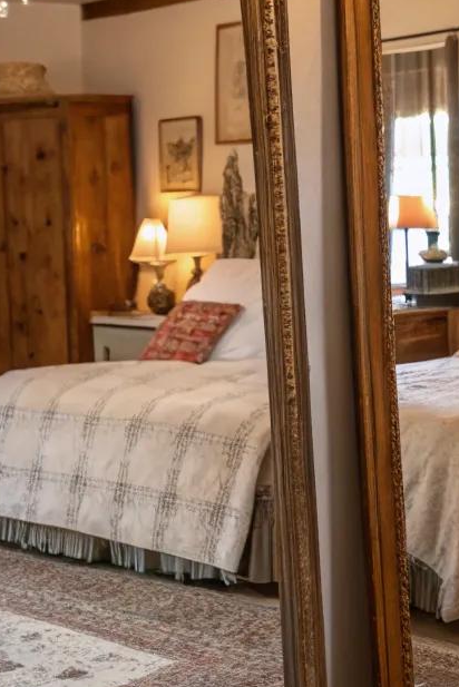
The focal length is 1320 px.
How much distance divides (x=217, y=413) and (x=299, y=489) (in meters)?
0.23

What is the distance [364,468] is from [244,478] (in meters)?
0.34

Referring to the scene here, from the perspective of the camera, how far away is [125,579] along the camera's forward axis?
8.35 feet

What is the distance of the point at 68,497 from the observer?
7.90 feet

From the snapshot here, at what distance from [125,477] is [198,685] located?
41 cm

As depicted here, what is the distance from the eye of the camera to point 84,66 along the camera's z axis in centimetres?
245

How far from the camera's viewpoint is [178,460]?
2.58 meters

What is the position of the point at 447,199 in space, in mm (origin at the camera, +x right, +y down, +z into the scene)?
(508, -335, 3047)

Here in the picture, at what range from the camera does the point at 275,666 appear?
263 centimetres

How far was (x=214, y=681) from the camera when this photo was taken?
8.45ft

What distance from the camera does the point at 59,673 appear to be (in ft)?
7.69

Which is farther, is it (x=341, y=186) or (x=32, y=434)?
(x=341, y=186)

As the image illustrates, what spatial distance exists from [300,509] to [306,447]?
0.12m

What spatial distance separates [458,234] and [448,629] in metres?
0.92

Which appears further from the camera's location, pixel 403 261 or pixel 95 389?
pixel 403 261

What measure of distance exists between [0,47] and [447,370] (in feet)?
4.39

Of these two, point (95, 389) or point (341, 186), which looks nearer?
point (95, 389)

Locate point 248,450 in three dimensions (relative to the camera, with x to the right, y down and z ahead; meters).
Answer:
(0.04, 0.21, 2.61)

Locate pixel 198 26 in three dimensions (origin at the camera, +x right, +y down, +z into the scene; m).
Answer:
(-0.06, -0.62, 2.55)

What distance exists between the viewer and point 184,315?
2.54 m

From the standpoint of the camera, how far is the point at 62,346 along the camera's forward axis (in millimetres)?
2374
